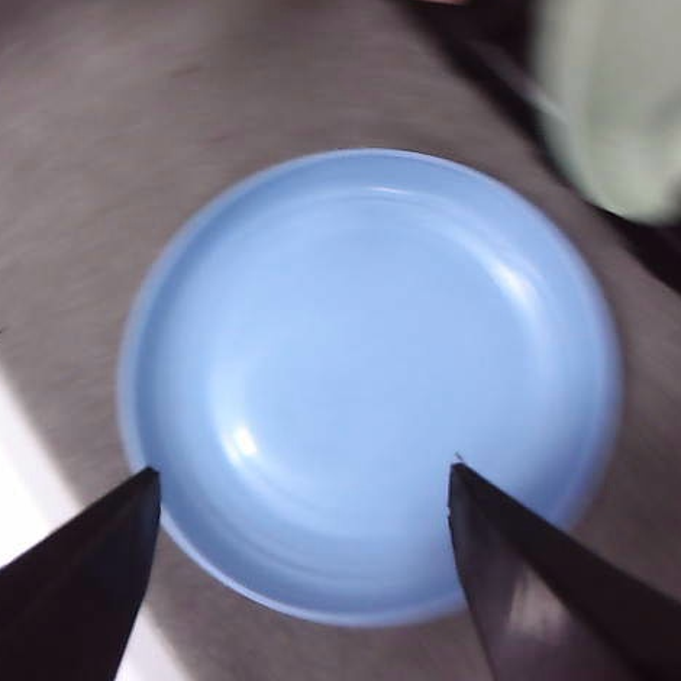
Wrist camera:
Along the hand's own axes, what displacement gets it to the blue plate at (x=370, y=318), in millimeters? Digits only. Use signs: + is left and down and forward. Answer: (-30, 28, 171)
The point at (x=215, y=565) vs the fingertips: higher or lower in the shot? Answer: Lower.
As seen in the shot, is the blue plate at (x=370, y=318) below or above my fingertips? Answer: Above.
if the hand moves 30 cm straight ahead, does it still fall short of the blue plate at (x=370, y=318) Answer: No.
